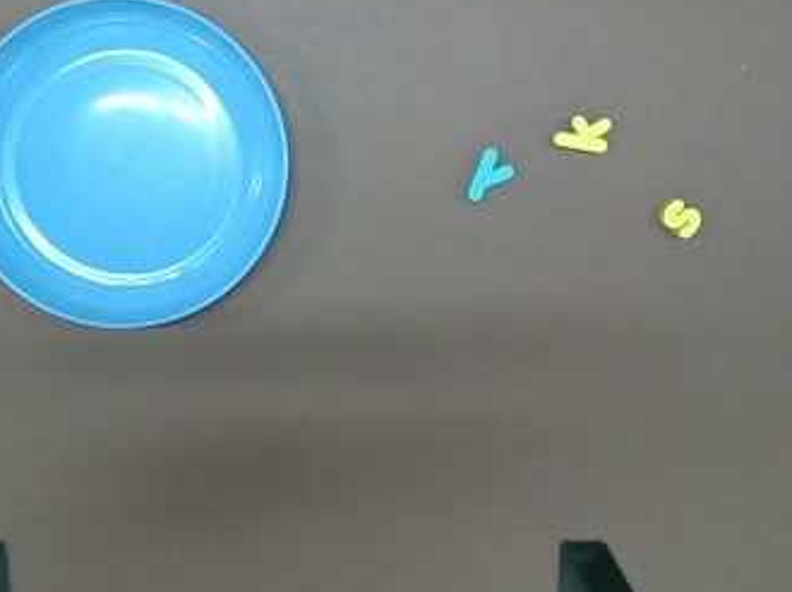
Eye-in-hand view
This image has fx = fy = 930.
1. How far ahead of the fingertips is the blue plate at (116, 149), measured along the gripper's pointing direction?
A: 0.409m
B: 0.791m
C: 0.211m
A
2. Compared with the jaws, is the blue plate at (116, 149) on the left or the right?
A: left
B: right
A
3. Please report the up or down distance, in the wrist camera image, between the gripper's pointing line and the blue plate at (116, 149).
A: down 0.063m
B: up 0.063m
B
